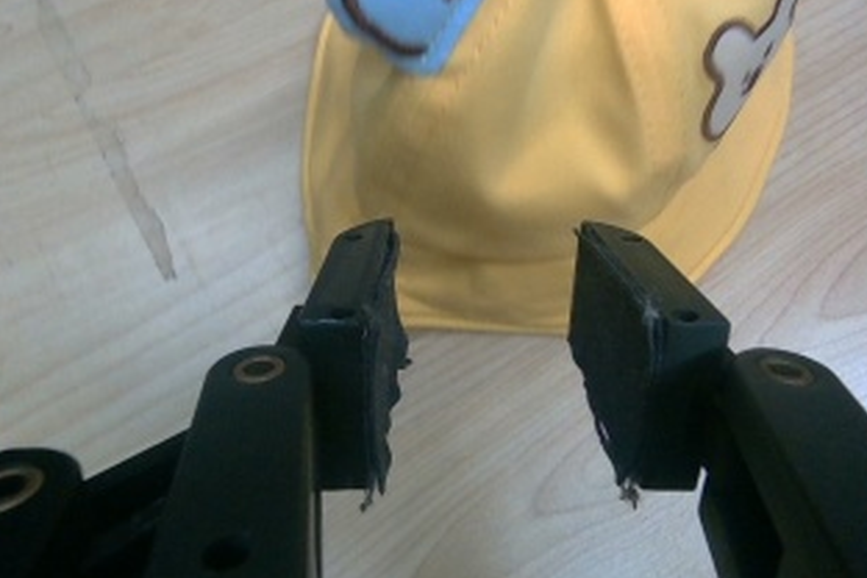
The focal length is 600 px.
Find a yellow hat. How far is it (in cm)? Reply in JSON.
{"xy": [579, 101], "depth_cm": 15.8}
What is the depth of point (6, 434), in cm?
21.3
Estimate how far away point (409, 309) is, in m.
0.21
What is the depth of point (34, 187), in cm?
24.0
